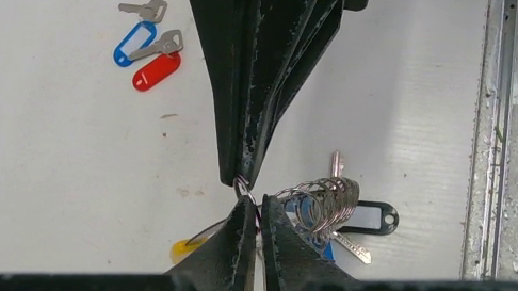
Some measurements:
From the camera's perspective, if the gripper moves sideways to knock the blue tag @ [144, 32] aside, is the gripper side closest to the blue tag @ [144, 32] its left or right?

Left.

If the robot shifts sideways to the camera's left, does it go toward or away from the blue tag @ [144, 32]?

Toward.

